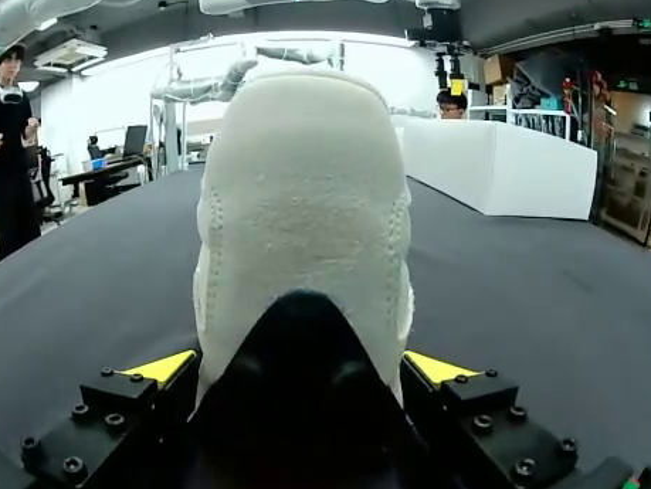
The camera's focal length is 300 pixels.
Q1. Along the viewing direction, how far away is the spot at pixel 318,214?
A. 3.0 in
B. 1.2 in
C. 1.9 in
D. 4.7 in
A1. A

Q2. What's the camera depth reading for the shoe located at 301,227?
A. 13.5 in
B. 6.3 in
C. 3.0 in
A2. C

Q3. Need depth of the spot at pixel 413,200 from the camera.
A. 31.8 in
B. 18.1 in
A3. B

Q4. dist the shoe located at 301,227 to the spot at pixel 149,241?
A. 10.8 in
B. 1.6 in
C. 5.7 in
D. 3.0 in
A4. A

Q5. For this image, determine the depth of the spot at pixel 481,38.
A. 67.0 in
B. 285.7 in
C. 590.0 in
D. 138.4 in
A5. D

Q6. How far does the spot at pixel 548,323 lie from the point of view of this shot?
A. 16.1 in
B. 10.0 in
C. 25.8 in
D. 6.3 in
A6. D

